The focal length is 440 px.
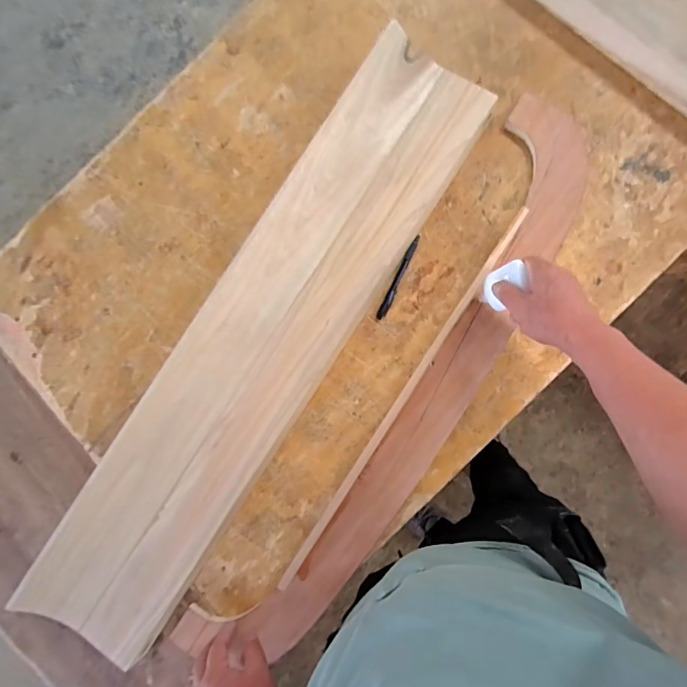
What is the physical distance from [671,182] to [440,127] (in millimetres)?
330

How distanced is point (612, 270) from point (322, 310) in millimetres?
402

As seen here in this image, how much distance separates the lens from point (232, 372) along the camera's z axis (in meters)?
0.58

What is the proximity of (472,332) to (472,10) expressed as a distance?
50.7 centimetres

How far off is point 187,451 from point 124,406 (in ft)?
0.44

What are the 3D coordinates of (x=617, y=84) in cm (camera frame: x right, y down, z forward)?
(40.0, -37.7, 62.1)

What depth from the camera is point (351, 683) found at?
281mm

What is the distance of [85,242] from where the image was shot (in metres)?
0.72

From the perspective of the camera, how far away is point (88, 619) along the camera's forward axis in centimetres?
59.4

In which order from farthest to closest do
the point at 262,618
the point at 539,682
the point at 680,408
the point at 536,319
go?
the point at 262,618 > the point at 536,319 > the point at 680,408 > the point at 539,682

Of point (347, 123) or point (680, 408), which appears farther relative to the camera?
point (347, 123)

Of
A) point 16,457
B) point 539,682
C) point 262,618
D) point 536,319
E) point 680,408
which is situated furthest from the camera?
point 16,457

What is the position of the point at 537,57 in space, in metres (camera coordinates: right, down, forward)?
(0.289, -0.423, 0.642)

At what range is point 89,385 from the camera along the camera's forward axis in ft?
2.23

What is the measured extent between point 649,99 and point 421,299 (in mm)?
437

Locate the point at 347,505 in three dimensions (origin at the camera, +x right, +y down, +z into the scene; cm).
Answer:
(0.7, 22.1, 58.5)

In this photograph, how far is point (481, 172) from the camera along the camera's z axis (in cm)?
63.2

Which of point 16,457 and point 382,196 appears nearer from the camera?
point 382,196

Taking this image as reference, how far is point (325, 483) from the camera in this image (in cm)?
60.2

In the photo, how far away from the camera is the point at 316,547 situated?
58.4 centimetres

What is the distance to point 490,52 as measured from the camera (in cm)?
65.7

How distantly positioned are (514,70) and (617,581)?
1345mm

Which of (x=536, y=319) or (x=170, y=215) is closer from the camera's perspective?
(x=536, y=319)
